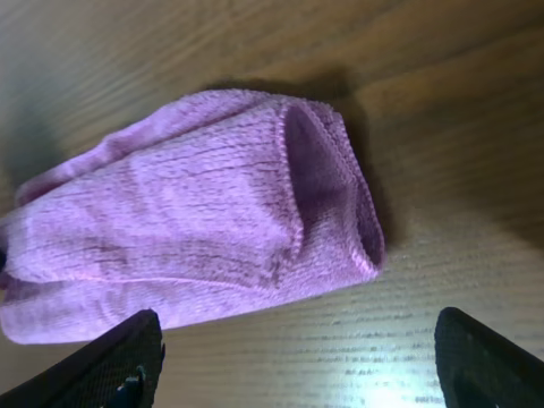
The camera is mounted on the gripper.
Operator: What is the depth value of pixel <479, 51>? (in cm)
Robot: 12.7 cm or so.
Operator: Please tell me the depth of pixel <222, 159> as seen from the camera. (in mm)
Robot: Around 148 mm.
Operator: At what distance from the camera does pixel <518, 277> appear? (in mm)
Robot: Roughly 122 mm.
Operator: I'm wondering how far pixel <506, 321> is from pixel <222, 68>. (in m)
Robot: Around 0.172 m.
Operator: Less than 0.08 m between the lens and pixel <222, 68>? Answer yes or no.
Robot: No
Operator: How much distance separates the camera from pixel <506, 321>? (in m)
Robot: Looks like 0.125 m.
